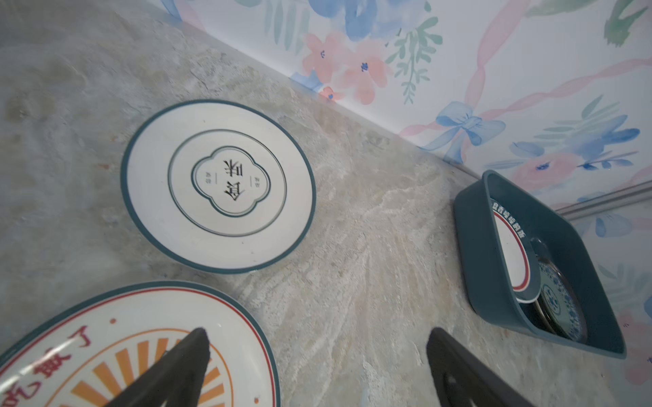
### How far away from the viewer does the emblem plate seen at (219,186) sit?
238 millimeters.

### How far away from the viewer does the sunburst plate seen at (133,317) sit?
168 millimeters.

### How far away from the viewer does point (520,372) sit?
357 millimeters.

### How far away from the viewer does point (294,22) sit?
310 millimeters.

